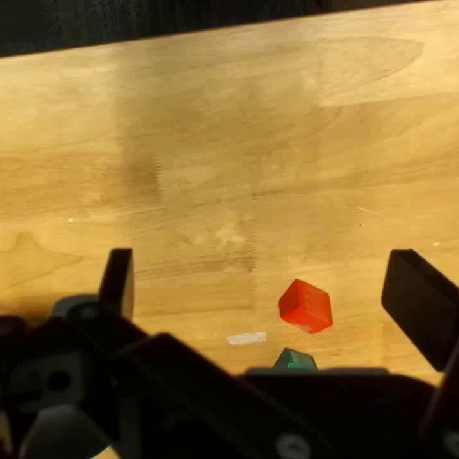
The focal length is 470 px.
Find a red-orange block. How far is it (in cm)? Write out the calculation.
Position in the image: (304, 303)
Endpoints: (283, 295), (332, 320)
Apparent size = sqrt((332 - 283)**2 + (320 - 295)**2) = 55 px
Real size ~ 5.2 cm
Depth = focal length * real size / apparent size = 470 * 5.2 / 55 = 44.4 cm
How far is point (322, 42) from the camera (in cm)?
37.7
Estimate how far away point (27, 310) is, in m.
0.482
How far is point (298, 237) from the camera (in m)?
0.445
